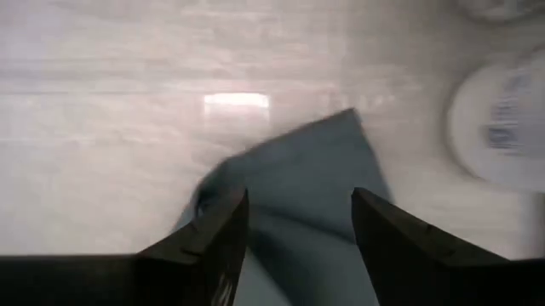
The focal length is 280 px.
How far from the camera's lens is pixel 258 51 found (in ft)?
0.604

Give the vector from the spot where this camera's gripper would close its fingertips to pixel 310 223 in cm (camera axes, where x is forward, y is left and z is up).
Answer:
(7.7, -1.5, -2.8)

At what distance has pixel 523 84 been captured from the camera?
136mm

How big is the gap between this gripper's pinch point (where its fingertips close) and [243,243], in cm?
3.1

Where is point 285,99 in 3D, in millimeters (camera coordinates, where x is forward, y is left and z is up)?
(184, -8, 36)

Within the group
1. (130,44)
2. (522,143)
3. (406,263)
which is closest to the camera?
(406,263)

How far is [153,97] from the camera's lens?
0.189m

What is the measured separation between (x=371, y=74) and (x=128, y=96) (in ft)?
0.544

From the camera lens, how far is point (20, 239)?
0.197 meters

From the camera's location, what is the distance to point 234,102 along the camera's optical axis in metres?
0.186

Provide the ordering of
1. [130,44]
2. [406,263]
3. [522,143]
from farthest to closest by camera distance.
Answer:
1. [130,44]
2. [522,143]
3. [406,263]

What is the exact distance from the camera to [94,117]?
0.192m

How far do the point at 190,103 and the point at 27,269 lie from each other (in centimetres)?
16.2

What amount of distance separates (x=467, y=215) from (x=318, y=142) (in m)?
0.109

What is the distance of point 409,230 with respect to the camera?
0.227 feet

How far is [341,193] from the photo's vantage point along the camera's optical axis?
184 mm

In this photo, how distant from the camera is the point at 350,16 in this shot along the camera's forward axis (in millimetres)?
180

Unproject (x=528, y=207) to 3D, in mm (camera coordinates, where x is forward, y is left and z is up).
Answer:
(177, -165, -35)

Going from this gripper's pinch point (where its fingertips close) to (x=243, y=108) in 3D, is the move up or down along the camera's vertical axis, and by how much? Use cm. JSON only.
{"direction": "up", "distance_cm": 4.9}

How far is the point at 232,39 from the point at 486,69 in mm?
160

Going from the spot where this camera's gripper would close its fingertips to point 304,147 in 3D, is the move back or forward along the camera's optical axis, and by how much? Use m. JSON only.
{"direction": "forward", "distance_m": 0.075}

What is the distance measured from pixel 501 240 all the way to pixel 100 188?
0.273m

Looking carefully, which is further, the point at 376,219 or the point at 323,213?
the point at 323,213

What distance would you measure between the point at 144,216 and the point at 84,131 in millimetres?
73

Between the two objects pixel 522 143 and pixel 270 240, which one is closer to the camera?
pixel 522 143

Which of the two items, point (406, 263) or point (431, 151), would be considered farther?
point (431, 151)

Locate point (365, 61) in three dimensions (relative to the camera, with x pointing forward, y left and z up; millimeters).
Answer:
(180, -61, 61)
